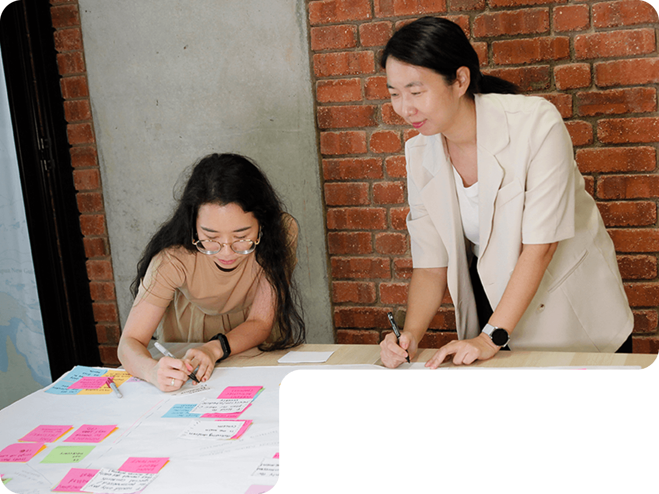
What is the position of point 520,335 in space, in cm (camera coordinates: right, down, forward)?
(48, 23, 149)

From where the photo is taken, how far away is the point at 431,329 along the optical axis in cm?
224

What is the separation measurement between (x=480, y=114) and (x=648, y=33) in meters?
0.86

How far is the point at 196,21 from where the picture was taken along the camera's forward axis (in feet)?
7.14

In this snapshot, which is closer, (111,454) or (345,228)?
(111,454)

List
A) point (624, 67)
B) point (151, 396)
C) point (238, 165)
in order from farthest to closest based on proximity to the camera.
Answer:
point (624, 67), point (238, 165), point (151, 396)

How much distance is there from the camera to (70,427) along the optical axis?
1.17m

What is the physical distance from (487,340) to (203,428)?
0.63 m

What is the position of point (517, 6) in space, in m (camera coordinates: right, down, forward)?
(0.61, -0.78, 1.91)

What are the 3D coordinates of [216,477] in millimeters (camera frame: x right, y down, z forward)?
(-179, 365, 931)

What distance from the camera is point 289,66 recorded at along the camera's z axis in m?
2.12

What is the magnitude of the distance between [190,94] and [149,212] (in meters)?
0.51

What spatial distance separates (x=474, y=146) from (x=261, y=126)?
100 cm

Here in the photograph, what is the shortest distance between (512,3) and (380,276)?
1044 millimetres

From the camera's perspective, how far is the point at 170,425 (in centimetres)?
114

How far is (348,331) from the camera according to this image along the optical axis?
2318 mm

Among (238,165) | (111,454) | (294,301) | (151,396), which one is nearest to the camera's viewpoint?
(111,454)

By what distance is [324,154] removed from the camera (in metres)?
2.18

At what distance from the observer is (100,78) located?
2320 mm

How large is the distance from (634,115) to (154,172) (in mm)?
1748

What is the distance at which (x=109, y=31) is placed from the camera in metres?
2.28

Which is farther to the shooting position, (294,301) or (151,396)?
(294,301)
